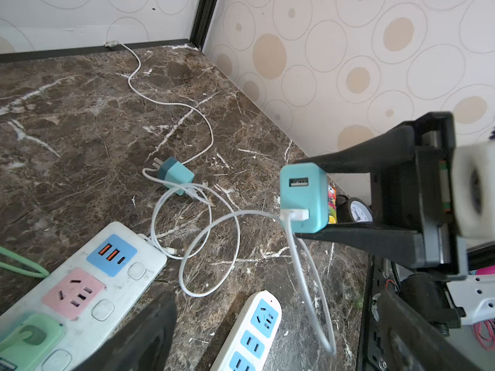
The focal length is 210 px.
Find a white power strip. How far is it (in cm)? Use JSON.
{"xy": [245, 349], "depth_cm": 25.9}
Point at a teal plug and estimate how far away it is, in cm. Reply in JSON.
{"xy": [303, 180], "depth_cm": 12.8}
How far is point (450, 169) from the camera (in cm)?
12.9
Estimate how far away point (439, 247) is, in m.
0.13
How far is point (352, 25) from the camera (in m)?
0.48
